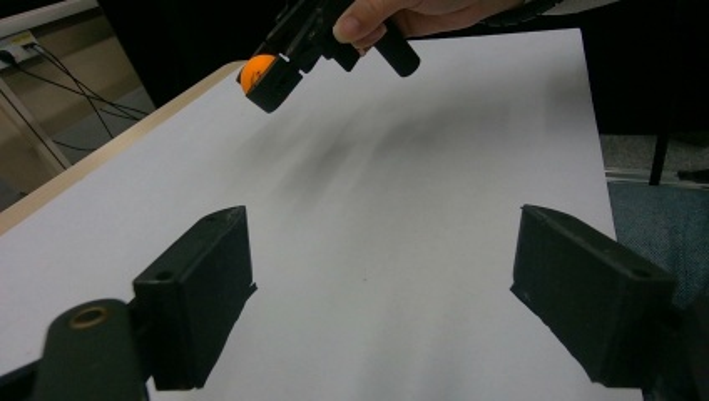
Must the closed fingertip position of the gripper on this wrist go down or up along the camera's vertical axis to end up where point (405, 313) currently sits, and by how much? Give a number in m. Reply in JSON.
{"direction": "down", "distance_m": 0.059}

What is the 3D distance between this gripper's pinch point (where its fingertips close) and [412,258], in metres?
0.139

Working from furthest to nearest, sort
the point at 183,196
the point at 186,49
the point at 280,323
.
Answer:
the point at 186,49 > the point at 183,196 > the point at 280,323

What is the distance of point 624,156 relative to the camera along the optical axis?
106.6 cm

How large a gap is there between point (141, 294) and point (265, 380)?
15.2cm

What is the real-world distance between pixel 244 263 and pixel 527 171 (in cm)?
26.9

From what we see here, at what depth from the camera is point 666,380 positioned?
63 millimetres

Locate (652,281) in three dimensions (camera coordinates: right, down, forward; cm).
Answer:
(5.4, 1.5, 6.5)

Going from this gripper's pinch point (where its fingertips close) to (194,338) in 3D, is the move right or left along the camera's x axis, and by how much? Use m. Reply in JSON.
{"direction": "left", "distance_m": 0.041}

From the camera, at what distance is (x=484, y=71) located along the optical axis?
469 mm

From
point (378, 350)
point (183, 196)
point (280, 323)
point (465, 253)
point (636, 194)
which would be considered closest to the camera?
point (378, 350)

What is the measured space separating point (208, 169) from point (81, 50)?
1578mm

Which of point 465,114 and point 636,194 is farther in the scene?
point 636,194

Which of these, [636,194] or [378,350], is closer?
[378,350]

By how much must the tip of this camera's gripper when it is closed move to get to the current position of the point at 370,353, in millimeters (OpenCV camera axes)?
(-1, 76, 85)

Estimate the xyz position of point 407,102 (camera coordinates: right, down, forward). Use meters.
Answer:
(0.062, -0.116, 0.430)

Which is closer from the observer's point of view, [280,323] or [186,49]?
[280,323]

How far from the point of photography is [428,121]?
387 millimetres

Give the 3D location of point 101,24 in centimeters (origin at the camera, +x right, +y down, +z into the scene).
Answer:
(-108.0, -75.3, 153.2)

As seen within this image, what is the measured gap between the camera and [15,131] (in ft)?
4.271

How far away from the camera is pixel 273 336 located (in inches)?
8.47

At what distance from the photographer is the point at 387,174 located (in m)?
0.324

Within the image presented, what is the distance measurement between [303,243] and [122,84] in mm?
1803

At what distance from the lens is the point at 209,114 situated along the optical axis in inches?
19.23

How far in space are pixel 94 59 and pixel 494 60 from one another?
1708 mm

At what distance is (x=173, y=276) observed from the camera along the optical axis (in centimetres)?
6.7
